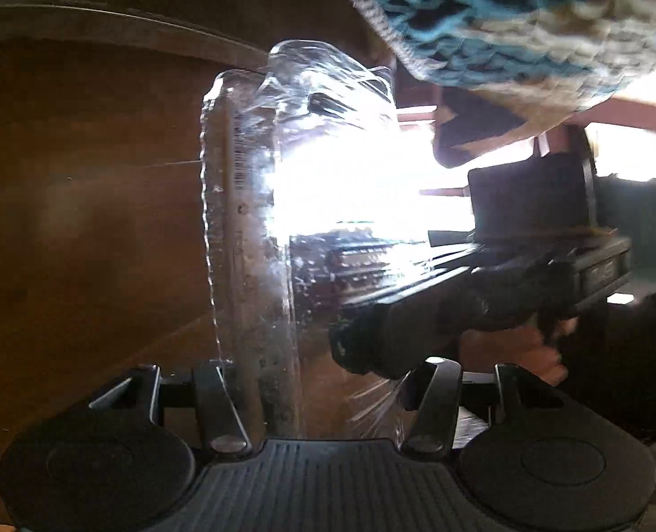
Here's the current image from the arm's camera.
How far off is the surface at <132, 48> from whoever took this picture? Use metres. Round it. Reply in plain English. Seen from the camera, the surface at <132, 48> lies at a depth of 0.18 m.
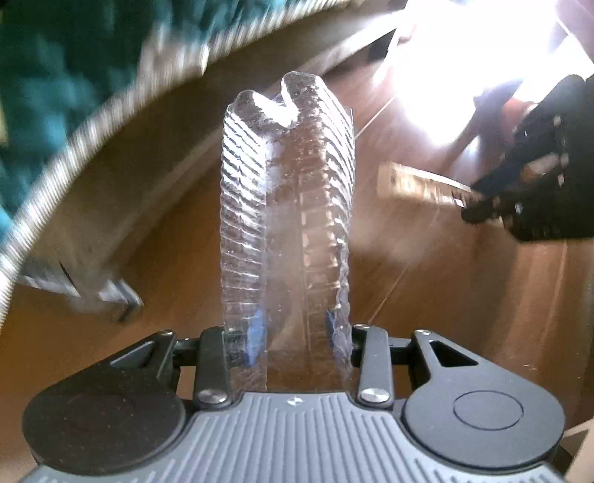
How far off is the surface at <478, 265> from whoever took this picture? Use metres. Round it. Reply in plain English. Seen from the camera, the surface at <478, 265> lies at a depth of 0.31 m.
